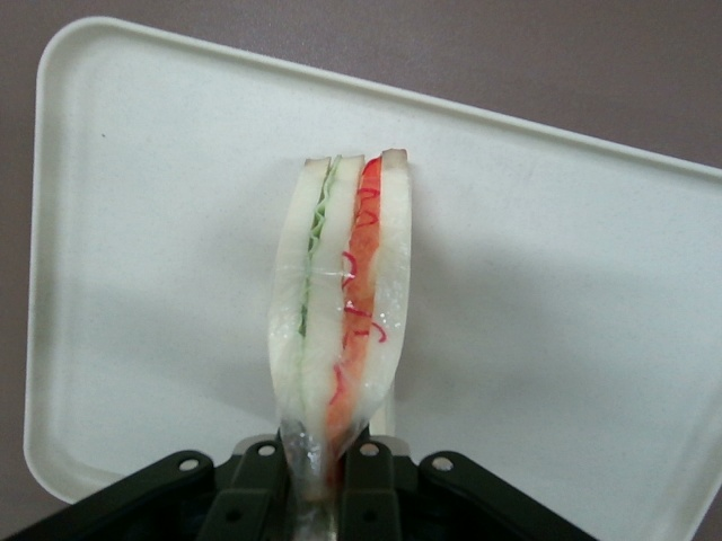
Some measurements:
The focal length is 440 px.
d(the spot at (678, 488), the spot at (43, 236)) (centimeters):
37.0
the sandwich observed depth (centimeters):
13.6
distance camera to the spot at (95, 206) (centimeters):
22.4
